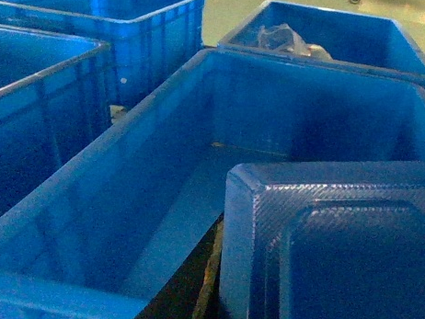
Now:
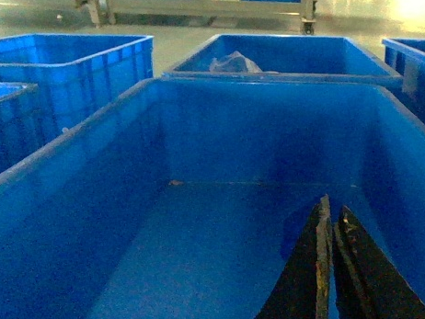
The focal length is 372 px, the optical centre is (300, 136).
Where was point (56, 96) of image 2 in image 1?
[120, 50]
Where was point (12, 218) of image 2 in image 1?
[105, 173]
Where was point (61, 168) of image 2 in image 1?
[138, 133]
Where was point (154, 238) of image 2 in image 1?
[197, 193]
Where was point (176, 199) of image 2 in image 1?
[217, 161]
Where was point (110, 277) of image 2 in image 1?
[160, 222]
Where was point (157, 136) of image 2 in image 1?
[208, 102]
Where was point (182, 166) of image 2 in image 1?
[225, 131]
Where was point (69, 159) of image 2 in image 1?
[145, 126]
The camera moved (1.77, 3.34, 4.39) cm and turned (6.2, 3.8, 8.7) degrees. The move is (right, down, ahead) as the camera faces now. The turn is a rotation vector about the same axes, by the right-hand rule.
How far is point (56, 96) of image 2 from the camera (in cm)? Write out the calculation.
Match in image 1: (120, 50)
Lens distortion: small
Without the rotation = (120, 50) rotated by (-6.2, -3.8, -8.7) degrees = (83, 120)
Parallax in x = 83 − 56 = 27 px
Pixels from centre = 83 − 300 = -217 px
Depth = (focal length × move right − pixels from centre × move ahead) / parallax = (372 × 1.77 − (-217) × 4.39) / 27 = (658.44 − (-952.63)) / 27 = 1611.07 / 27 = 59.7 cm
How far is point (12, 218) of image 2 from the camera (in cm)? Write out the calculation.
Match in image 1: (105, 173)
Lens distortion: small
Without the rotation = (105, 173) rotated by (-6.2, -3.8, -8.7) degrees = (79, 249)
Parallax in x = 79 − 12 = 67 px
Pixels from centre = 79 − 300 = -221 px
Depth = (focal length × move right − pixels from centre × move ahead) / parallax = (372 × 1.77 − (-221) × 4.39) / 67 = (658.44 − (-970.19)) / 67 = 1628.63 / 67 = 24.3 cm
